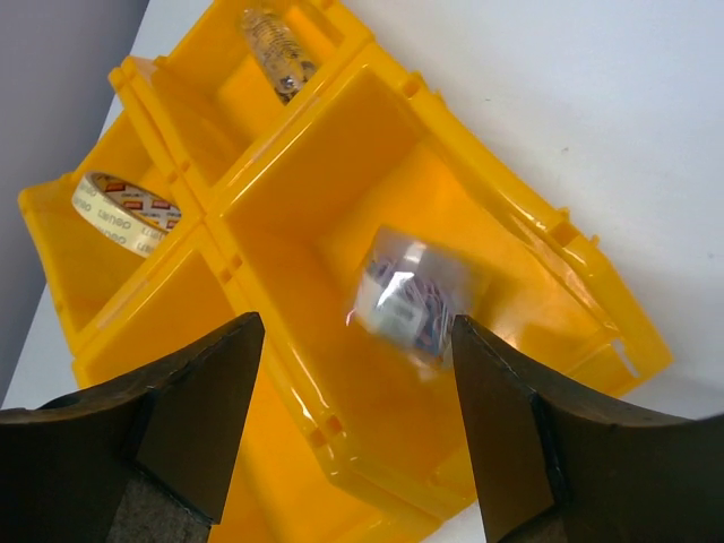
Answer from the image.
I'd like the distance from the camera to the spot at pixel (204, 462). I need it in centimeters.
~10.1 cm
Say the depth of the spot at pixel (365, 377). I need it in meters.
~0.212 m
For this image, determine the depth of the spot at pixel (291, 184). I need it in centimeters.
~22.6 cm
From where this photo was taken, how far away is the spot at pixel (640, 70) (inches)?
~8.7 in
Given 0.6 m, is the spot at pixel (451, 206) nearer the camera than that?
yes
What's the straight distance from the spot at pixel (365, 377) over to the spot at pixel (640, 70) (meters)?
~0.206 m
